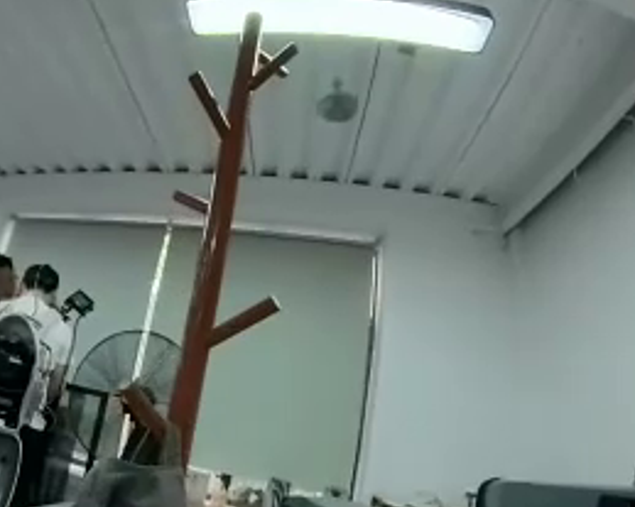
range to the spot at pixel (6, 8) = 56.4 in
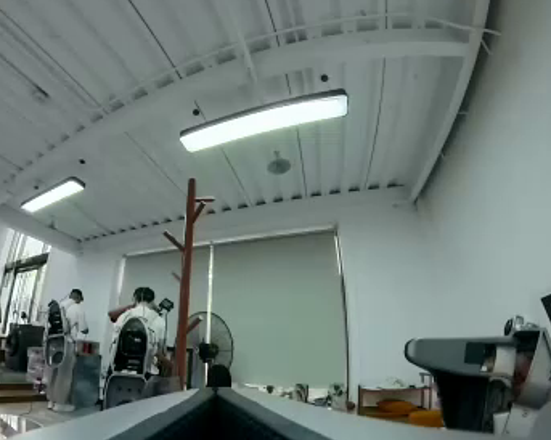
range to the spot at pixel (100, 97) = 63.1 in
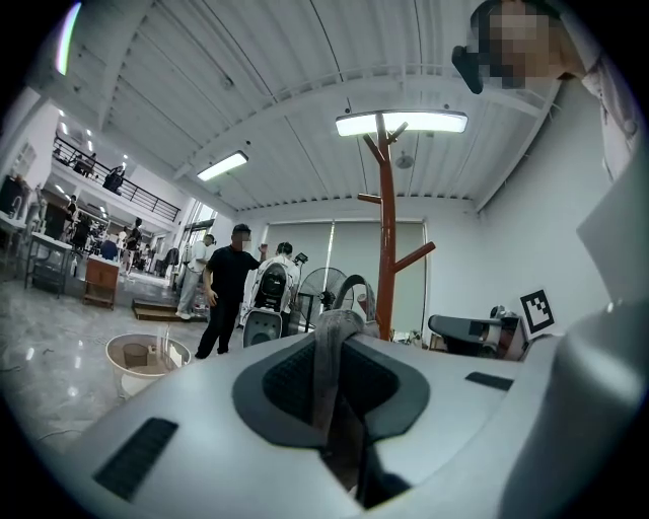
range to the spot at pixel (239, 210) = 147.3 in
